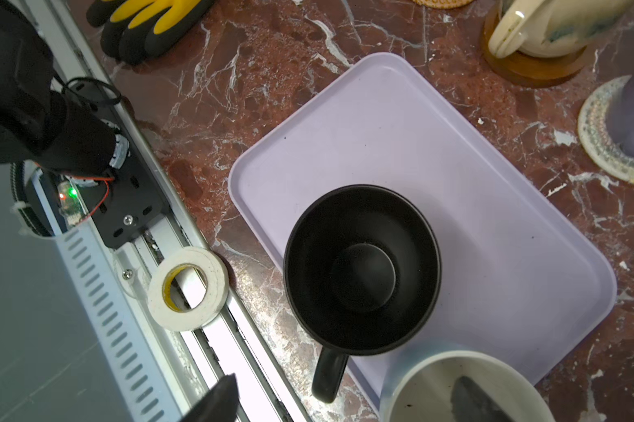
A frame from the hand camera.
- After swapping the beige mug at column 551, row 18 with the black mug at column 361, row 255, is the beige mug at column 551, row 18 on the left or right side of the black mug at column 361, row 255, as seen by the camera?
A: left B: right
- A
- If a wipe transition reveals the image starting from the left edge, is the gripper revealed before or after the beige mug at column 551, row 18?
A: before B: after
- A
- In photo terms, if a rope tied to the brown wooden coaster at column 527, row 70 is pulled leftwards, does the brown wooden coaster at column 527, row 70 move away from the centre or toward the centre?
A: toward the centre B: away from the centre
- A
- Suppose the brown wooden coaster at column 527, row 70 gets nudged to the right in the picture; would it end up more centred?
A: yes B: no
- B
